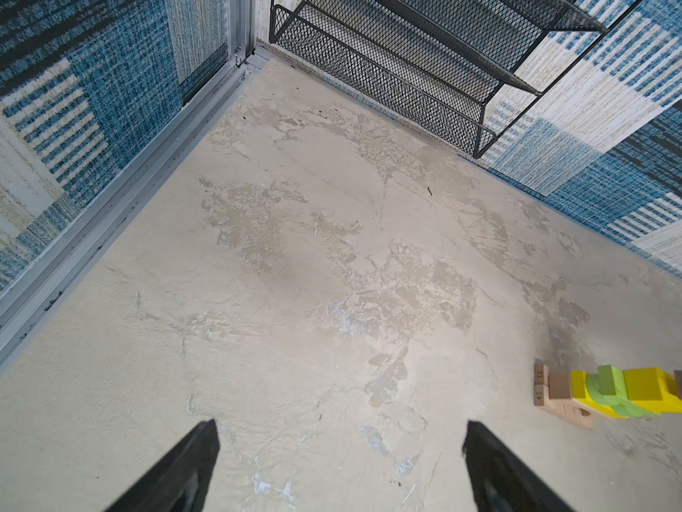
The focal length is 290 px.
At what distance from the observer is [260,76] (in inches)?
17.93

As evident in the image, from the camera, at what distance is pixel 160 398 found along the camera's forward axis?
258 millimetres

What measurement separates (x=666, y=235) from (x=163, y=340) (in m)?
0.865

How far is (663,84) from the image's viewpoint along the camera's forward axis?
1.275ft

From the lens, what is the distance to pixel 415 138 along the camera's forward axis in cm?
50.9

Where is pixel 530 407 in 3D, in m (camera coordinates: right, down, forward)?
(0.238, 0.178, 0.364)

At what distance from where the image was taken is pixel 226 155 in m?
0.376

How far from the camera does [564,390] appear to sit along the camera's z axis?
34.6cm

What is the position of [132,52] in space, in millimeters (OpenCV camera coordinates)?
(-235, -215, 316)

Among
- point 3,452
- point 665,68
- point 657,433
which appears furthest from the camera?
point 657,433

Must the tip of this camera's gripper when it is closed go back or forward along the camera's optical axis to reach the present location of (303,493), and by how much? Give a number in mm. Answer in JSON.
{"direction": "forward", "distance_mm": 167}

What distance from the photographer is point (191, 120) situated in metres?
0.421

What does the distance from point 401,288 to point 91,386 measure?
325 mm

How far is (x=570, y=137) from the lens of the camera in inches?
18.74

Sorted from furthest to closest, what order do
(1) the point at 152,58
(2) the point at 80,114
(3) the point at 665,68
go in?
1. (3) the point at 665,68
2. (1) the point at 152,58
3. (2) the point at 80,114

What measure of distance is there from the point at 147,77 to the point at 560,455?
26.31 inches

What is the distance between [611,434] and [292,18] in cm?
67.4

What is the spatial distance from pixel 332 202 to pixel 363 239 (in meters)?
0.065

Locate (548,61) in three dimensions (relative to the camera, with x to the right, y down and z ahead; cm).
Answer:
(30.3, -26.5, 40.8)

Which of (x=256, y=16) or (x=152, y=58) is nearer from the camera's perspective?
(x=152, y=58)

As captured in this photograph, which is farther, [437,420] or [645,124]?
[645,124]

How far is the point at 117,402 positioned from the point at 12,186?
8.15 inches

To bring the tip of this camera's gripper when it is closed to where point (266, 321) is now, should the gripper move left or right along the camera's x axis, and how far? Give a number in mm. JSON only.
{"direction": "left", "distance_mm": 80}

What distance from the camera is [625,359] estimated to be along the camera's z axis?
0.448 meters

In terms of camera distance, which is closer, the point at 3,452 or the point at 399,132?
the point at 3,452

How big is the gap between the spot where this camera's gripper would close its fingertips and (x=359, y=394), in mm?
233

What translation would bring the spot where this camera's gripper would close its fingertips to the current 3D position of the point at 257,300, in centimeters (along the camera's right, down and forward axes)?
(-9.1, -0.3, 22.1)
